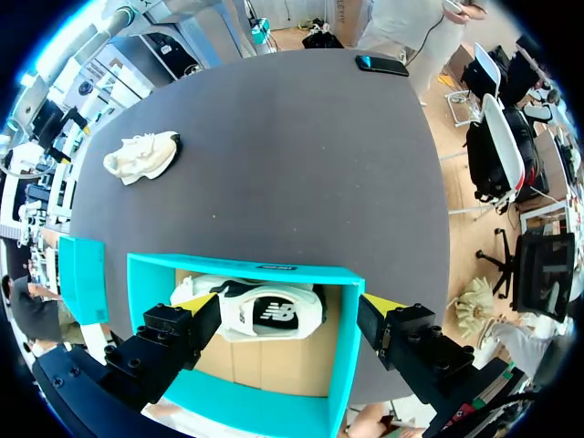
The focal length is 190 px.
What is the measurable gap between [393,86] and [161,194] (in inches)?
26.90

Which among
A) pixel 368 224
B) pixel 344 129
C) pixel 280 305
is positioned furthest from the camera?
pixel 344 129

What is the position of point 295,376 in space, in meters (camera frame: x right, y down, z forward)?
(0.010, 0.310, 0.301)

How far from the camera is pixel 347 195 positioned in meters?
0.347

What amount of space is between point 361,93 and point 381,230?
1.114 feet

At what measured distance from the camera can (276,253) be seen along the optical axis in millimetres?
351

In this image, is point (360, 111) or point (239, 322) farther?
point (360, 111)

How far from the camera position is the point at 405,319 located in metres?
0.064

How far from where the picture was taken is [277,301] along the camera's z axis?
29.2 cm

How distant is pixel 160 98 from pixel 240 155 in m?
0.542

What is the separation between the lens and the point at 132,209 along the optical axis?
434 mm

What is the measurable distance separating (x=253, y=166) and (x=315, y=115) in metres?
0.182

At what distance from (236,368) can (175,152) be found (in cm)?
55.3

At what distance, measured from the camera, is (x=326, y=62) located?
0.407 m

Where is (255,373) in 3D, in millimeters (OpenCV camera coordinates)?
(-72, 317, 312)

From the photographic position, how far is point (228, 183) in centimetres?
38.8

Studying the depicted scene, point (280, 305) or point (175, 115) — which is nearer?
point (280, 305)

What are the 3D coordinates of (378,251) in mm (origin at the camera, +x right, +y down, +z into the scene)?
(160, 51, 324)

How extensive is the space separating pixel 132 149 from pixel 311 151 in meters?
0.458

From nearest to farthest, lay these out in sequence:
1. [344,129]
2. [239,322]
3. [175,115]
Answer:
[239,322] → [344,129] → [175,115]

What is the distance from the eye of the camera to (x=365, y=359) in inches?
11.50

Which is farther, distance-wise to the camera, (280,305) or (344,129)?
(344,129)

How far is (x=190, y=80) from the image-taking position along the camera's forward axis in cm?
48.8
